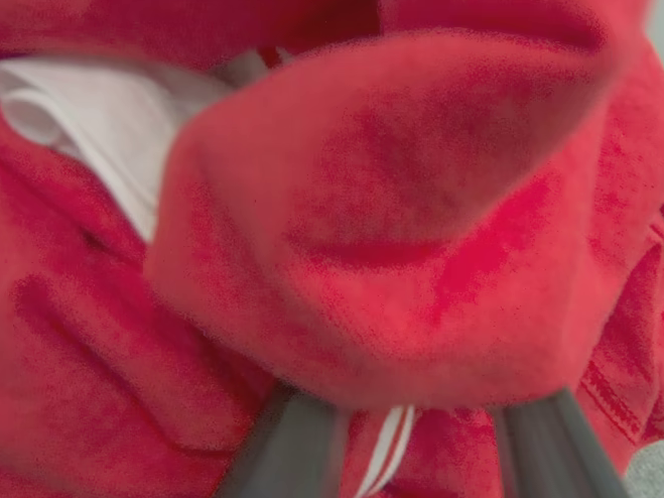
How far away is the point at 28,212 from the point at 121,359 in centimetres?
2.6

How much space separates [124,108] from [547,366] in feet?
0.230

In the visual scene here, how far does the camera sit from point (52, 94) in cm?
7.3

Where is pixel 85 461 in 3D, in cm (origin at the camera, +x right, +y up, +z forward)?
(-3.4, -3.0, 7.5)

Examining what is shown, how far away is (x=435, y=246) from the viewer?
65 mm

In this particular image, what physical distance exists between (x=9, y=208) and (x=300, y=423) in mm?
53

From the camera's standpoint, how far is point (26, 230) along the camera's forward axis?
0.076 m

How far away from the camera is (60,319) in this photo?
0.239 feet

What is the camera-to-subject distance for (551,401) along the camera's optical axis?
6.4 centimetres

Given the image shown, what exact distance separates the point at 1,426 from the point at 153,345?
0.072 ft

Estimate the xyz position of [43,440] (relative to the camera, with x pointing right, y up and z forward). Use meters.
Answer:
(-0.039, -0.026, 0.074)

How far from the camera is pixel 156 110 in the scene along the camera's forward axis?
7.7cm

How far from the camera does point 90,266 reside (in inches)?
3.00

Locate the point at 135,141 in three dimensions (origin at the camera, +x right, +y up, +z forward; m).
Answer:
(-0.028, 0.016, 0.075)

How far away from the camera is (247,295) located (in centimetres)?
6.4

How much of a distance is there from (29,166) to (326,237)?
4.8cm

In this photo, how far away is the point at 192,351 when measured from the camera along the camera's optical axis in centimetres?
7.6

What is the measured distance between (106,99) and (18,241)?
0.077 feet
